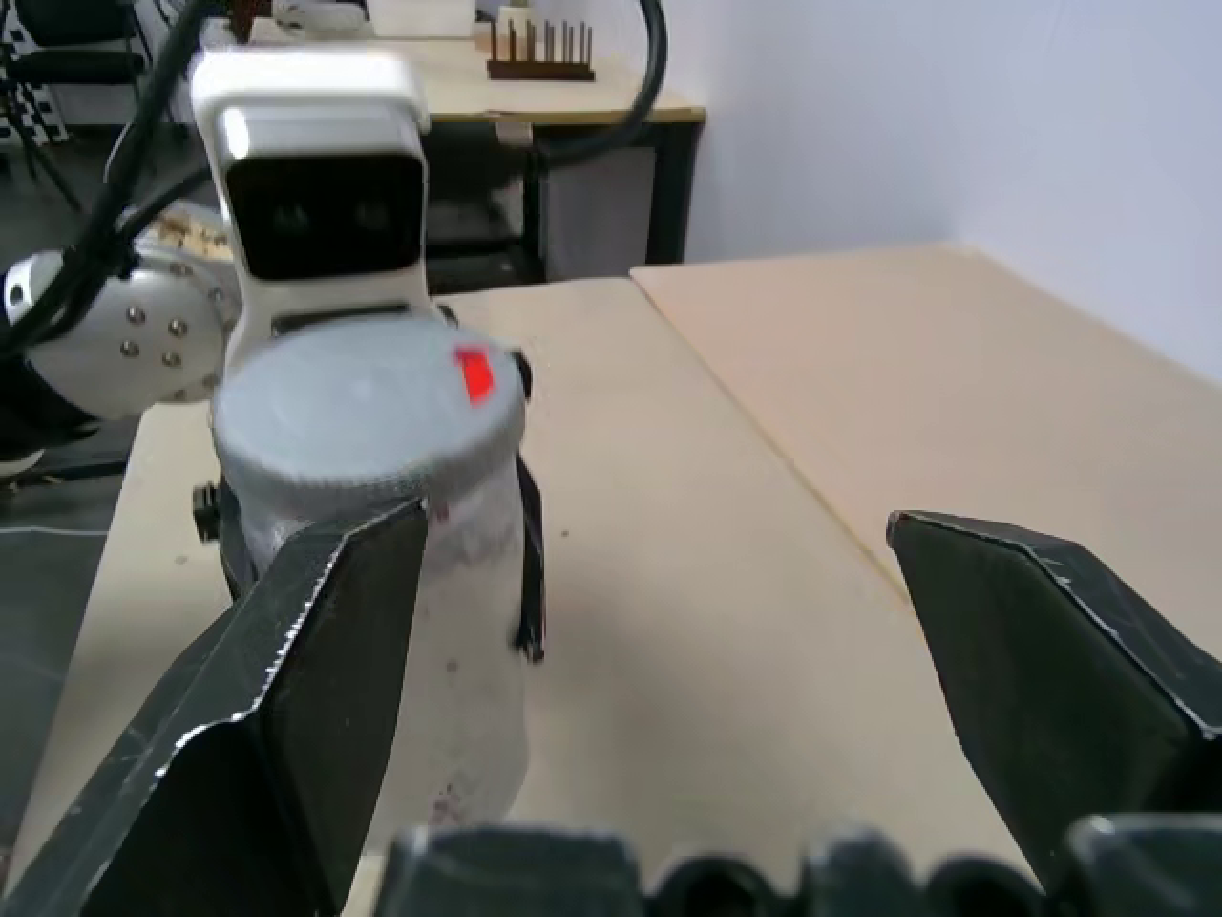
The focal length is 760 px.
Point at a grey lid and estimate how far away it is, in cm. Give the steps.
Pixel: (350, 411)
Endpoints: (214, 437), (521, 389)
Span in the image = sqrt((521 - 214)^2 + (437 - 389)^2) = 311 px
Physical span: about 5.2 cm
Depth = focal length * physical span / span in the image = 760 * 5.2 / 311 = 12.7 cm
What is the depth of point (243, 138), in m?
0.148
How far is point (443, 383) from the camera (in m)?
0.136
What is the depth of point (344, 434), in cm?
12.1
